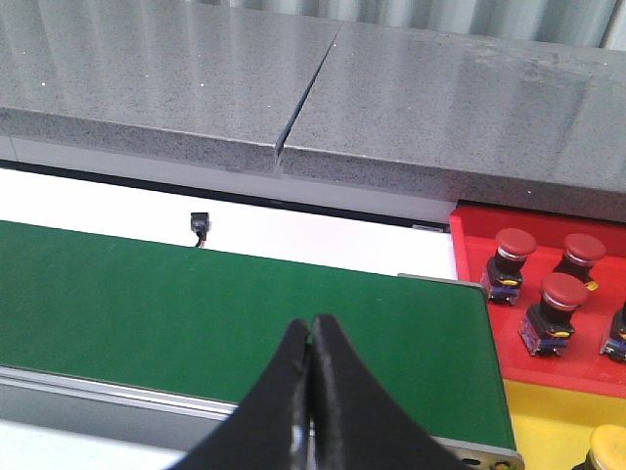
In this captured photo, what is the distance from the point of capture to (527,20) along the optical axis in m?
1.031

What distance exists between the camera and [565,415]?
1.303ft

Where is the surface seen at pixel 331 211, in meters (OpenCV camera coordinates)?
(0.027, -0.015, 0.622)

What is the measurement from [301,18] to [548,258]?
0.728 metres

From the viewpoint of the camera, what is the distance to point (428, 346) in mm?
370

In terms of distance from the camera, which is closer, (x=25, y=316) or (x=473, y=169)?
(x=25, y=316)

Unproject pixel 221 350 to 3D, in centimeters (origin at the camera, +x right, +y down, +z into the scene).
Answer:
(-6.5, 9.3, 35.6)

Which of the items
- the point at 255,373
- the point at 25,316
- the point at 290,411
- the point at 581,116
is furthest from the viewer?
the point at 581,116

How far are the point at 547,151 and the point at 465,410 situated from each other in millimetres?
387

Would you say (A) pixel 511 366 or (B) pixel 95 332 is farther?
(A) pixel 511 366

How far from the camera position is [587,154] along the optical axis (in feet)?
1.942

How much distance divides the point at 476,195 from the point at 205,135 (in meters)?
0.324

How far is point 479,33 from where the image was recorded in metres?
1.064

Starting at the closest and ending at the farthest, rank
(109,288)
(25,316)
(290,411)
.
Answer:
(290,411)
(25,316)
(109,288)

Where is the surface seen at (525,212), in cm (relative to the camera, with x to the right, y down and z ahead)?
(25.2, -1.3, 56.7)

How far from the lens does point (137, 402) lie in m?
0.333

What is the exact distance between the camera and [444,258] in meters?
0.565

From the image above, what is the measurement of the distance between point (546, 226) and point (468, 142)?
13.5 centimetres

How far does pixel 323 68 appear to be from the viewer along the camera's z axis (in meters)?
0.789

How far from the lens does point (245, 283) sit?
0.412 meters

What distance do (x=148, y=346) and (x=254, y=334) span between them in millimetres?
78

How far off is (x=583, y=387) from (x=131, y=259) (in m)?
0.392
